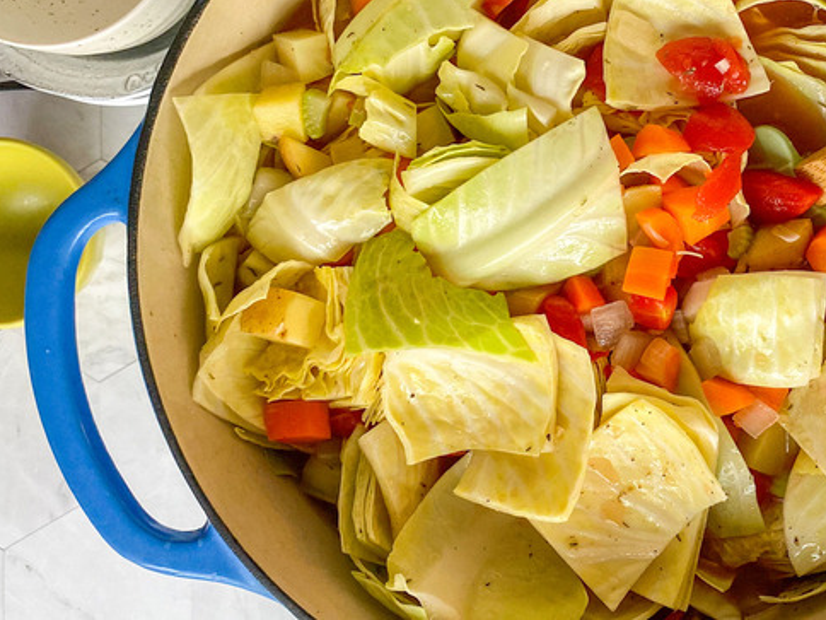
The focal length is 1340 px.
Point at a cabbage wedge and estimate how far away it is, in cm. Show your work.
Location: (531, 214)
Edges: (430, 263), (616, 171)
Size in the image = √((616 - 430)² + (263 - 171)²) = 208 px
Real size ≈ 6.2 cm
Distance = focal length · real size / size in the image = 1340 · 6.2 / 208 = 39.9 cm
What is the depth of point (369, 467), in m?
0.42
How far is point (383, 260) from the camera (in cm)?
40.2
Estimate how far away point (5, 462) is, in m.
0.54
